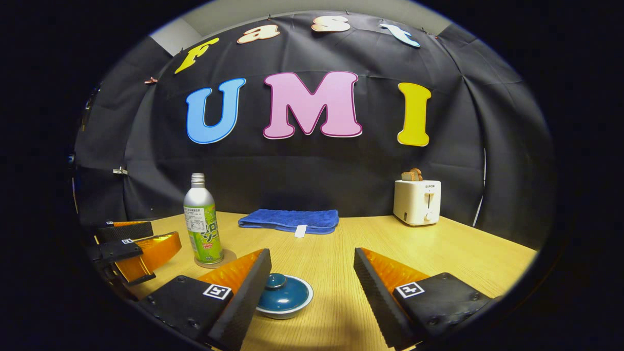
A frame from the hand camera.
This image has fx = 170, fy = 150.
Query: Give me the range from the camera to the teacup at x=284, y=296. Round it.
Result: 11 centimetres
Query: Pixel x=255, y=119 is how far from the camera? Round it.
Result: 59 centimetres
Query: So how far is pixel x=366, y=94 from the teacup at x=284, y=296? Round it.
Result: 70 centimetres
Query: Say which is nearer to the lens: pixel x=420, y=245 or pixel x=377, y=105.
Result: Pixel x=420, y=245
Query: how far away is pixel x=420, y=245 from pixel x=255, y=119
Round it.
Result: 72 centimetres
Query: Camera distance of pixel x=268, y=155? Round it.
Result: 63 centimetres
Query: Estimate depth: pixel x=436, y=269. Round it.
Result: 19 centimetres
